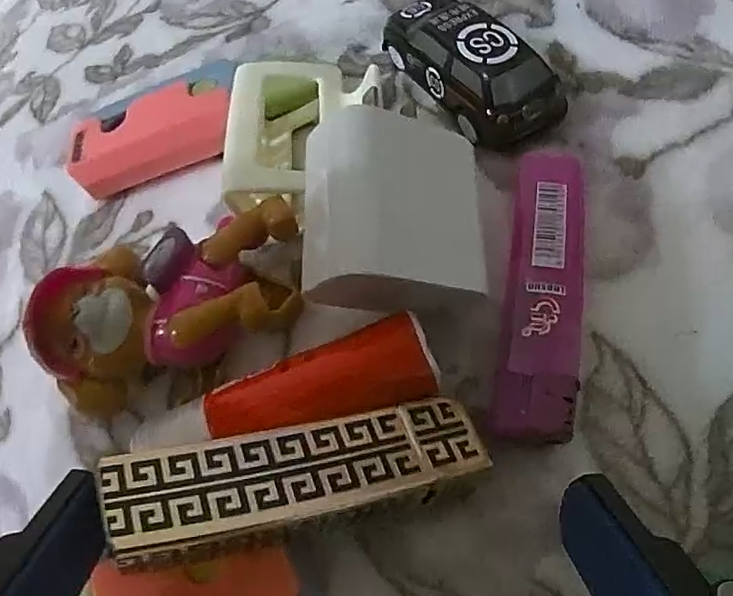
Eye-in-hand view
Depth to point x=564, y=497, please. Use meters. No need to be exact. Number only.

0.11

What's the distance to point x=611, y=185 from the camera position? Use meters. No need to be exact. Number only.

0.15

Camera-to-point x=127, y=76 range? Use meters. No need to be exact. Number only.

0.23

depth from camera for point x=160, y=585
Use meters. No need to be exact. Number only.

0.11

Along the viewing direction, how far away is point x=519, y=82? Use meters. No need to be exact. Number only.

0.15

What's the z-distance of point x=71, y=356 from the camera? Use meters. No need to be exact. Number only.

0.13

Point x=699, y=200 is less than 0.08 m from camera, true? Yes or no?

No

